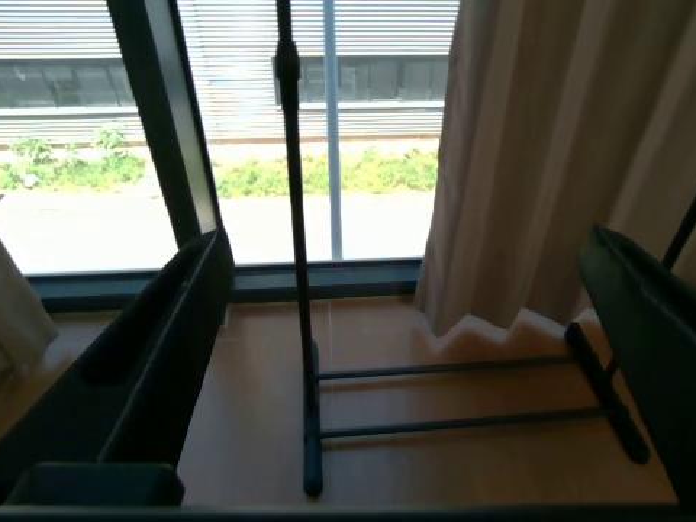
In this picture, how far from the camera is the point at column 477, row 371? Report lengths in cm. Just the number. 129.3
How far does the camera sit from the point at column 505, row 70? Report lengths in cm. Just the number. 92.2
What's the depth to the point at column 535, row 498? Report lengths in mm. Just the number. 1026
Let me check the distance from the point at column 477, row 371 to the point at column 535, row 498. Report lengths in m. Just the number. 0.351
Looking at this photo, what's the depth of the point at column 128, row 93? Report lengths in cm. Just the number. 114.3
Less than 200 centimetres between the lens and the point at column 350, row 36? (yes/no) Yes.
